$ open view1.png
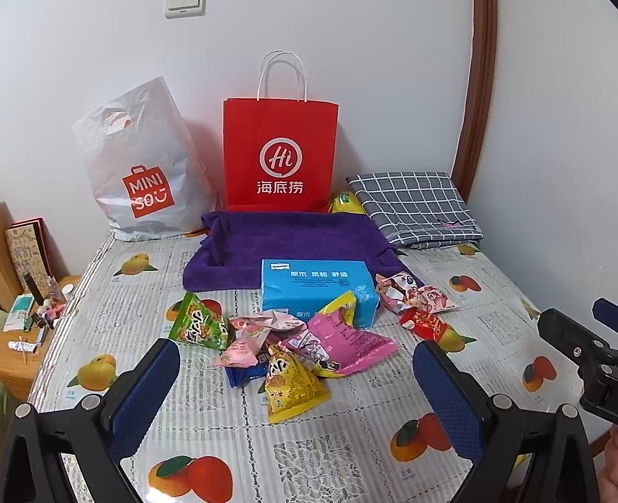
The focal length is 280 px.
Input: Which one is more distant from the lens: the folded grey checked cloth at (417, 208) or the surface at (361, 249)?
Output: folded grey checked cloth at (417, 208)
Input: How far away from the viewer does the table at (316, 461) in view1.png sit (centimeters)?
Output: 22
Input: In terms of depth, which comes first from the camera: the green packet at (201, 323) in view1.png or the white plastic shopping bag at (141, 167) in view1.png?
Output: green packet
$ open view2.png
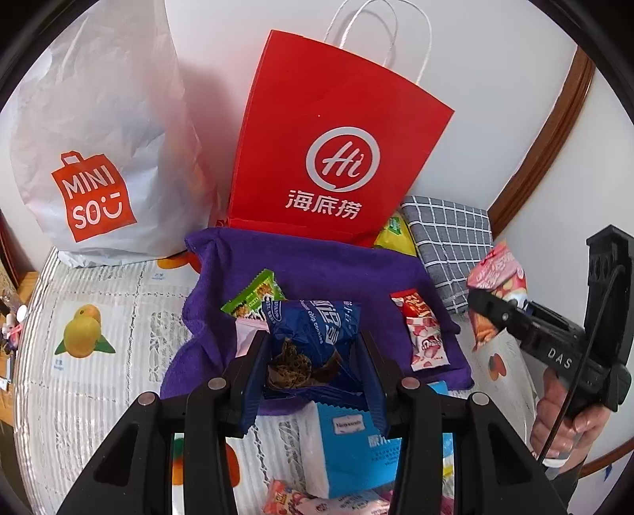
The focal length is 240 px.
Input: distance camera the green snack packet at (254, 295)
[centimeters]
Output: 23
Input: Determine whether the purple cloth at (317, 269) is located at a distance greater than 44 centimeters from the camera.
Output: No
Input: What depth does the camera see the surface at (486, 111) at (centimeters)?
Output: 31
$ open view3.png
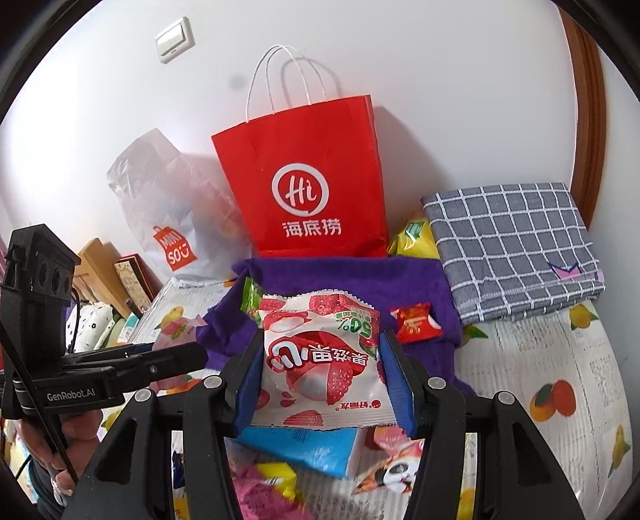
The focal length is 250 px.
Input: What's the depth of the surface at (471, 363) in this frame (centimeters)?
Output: 24
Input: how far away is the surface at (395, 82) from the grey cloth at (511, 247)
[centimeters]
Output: 32
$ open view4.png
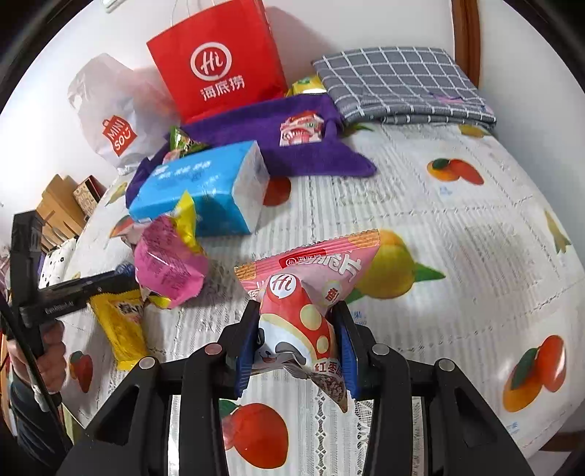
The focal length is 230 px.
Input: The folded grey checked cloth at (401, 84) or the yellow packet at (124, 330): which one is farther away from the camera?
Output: folded grey checked cloth
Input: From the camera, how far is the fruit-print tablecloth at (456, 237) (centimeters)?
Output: 17
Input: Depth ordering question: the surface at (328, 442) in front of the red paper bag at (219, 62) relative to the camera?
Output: Yes
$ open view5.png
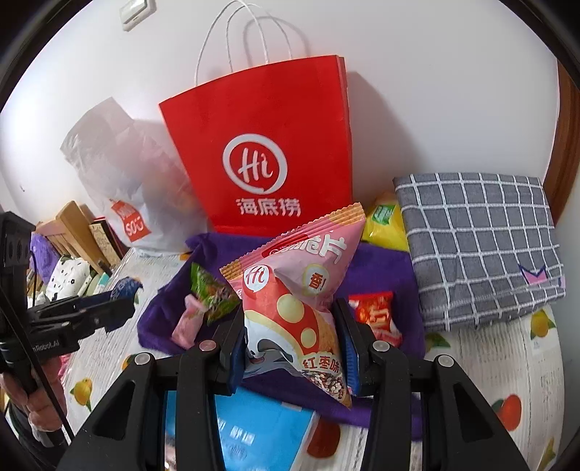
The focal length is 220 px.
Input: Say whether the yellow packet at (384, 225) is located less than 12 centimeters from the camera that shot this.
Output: No
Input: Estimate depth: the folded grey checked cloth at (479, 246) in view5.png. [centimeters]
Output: 24
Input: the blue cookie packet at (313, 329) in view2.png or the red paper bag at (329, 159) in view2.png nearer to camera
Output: blue cookie packet
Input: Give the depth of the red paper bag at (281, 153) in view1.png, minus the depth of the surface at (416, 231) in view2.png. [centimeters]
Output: 14
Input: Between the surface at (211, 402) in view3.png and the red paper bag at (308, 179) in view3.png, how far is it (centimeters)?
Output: 31
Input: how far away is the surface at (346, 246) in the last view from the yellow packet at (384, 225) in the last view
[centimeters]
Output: 23
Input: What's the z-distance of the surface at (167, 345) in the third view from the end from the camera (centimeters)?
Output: 14
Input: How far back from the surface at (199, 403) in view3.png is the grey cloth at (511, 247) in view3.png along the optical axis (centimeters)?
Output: 24
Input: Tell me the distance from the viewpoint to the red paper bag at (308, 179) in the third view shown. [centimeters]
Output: 32
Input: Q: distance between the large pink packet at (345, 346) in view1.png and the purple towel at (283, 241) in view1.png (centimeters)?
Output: 31
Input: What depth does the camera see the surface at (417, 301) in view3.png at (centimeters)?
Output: 33
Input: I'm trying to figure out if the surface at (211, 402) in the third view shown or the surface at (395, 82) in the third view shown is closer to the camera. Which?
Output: surface at (211, 402) in the third view shown
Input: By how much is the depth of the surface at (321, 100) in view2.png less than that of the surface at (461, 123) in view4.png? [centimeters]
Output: 9
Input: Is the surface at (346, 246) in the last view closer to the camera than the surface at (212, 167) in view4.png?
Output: Yes
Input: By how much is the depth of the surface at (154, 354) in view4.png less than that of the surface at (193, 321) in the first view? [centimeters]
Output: 15
